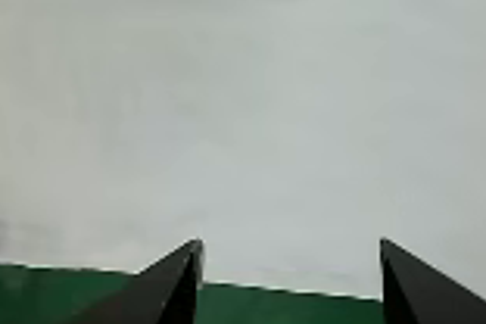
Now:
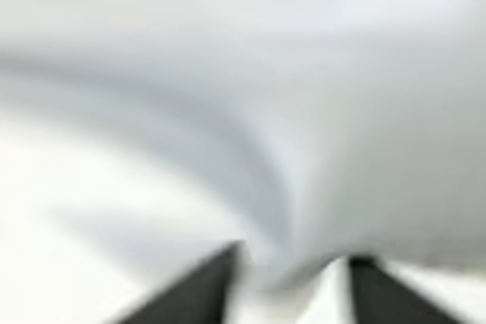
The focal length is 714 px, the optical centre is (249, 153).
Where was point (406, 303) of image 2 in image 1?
on the gripper
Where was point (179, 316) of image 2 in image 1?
on the gripper
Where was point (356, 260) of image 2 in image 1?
on the gripper
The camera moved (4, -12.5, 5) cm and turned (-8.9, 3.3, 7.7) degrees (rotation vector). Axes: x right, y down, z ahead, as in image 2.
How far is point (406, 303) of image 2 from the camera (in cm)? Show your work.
Same point in image 1: it moves with the camera, so can't triangulate
Depth ≈ 12.8 cm
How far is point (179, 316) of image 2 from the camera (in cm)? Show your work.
Same point in image 1: it moves with the camera, so can't triangulate
Depth ≈ 12.5 cm
